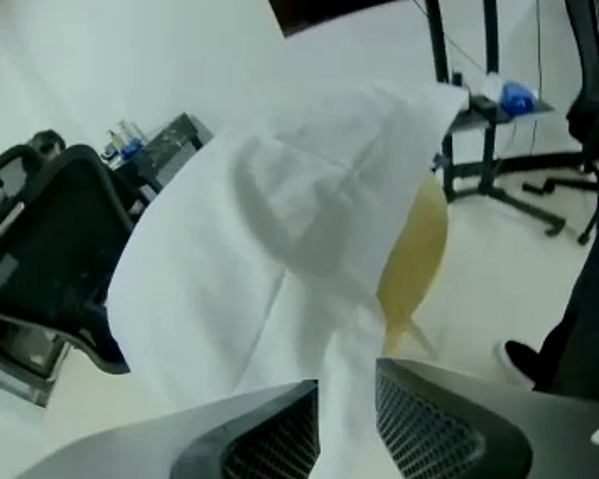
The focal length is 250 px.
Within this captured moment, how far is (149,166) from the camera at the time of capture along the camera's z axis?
1.20 m

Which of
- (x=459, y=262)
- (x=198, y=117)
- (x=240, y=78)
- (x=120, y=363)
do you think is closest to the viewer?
(x=120, y=363)

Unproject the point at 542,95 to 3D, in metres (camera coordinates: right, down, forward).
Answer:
(1.153, -0.732, 0.800)

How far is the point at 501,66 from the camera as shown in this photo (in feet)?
2.62

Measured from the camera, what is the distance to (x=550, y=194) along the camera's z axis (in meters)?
0.94

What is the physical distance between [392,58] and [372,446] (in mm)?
1569

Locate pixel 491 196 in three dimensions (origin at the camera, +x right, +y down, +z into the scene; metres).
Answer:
(0.923, -0.216, 1.010)

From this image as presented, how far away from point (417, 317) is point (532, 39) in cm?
136.0

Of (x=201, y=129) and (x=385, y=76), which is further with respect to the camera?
(x=201, y=129)

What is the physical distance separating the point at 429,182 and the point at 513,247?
89.9cm

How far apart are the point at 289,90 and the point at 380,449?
1.59 m

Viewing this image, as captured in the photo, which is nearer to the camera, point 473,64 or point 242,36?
point 473,64

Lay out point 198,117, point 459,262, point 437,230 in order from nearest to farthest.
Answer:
point 437,230 < point 459,262 < point 198,117

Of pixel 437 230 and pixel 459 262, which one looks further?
pixel 459 262

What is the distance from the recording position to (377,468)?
644 mm

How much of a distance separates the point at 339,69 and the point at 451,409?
1327 millimetres

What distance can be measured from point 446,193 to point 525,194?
0.47 m

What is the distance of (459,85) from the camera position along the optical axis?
2.159 ft

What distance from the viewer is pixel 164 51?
1.14 metres

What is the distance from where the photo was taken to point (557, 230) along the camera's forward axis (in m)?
0.77

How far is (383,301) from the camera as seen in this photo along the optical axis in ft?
0.98

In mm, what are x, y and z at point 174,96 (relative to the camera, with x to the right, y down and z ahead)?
(-753, -823, 1350)

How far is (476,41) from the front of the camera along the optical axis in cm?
77.0
